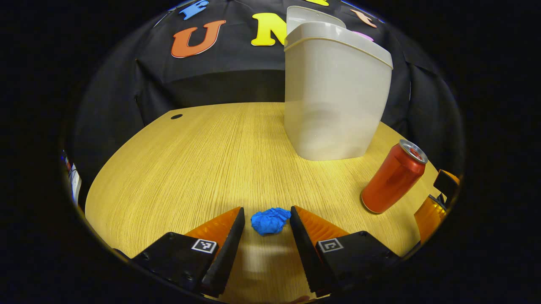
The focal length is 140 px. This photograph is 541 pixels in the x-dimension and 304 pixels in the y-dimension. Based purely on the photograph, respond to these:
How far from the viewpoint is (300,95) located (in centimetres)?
18.6

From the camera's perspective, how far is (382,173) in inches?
4.95

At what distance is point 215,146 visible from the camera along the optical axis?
27.8cm

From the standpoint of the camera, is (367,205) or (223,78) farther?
(223,78)

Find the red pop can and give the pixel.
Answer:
(394, 176)

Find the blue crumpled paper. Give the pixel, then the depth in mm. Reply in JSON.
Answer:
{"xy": [270, 221], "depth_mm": 129}

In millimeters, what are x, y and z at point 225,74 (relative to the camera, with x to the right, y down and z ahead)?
(-197, -427, 490)

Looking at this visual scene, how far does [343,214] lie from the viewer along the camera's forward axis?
151 millimetres

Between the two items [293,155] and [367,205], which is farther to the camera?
[293,155]

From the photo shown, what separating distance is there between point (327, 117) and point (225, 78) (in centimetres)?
54.7

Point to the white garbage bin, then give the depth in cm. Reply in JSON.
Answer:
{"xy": [336, 90], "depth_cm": 15.5}

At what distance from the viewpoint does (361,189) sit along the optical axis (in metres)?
0.184

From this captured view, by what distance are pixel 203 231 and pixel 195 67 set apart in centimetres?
71.5

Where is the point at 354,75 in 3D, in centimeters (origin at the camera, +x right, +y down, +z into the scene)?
(12.5, -13.4, 13.2)

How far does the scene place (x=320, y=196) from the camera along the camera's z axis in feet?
0.588

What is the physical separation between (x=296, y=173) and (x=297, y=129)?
0.086 meters

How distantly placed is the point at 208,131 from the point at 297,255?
36.9 centimetres

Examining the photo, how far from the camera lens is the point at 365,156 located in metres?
0.257

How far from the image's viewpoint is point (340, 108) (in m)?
0.174

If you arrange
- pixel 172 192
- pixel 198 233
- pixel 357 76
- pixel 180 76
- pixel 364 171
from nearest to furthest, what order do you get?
pixel 198 233
pixel 357 76
pixel 172 192
pixel 364 171
pixel 180 76
